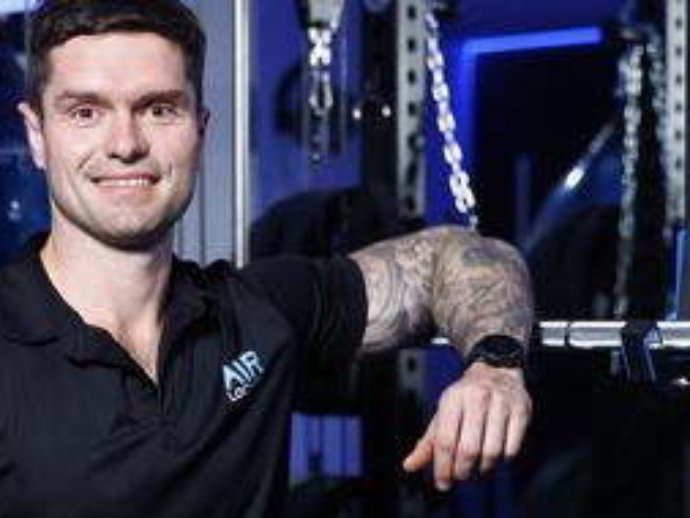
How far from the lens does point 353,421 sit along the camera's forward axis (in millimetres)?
4571

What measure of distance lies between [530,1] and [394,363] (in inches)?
47.7

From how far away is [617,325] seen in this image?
1.87 m

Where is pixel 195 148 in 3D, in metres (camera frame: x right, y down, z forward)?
(-0.14, -0.10, 1.91)

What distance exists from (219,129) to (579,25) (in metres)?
0.77

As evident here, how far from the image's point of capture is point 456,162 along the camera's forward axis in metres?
2.74

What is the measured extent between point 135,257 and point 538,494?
2.05m

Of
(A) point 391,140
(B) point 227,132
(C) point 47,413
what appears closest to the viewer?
(C) point 47,413

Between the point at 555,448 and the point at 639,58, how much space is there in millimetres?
827

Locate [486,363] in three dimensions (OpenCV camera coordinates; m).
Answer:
(0.13, 0.10, 1.92)

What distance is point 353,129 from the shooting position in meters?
4.24

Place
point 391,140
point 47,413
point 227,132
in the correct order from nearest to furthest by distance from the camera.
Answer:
point 47,413 → point 391,140 → point 227,132

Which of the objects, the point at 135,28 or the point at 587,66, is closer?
the point at 135,28

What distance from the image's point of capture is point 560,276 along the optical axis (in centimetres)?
381

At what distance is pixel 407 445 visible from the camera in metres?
3.30

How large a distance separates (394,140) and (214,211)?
1.21 metres

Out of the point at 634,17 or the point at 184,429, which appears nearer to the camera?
the point at 184,429

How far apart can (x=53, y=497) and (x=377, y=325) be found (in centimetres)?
49

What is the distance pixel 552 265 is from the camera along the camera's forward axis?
3845 mm

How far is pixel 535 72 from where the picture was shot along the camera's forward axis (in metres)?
4.45

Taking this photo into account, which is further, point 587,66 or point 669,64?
point 587,66

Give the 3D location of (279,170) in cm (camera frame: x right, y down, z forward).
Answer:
(-14, -19, 461)

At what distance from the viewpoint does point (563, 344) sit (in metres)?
1.98
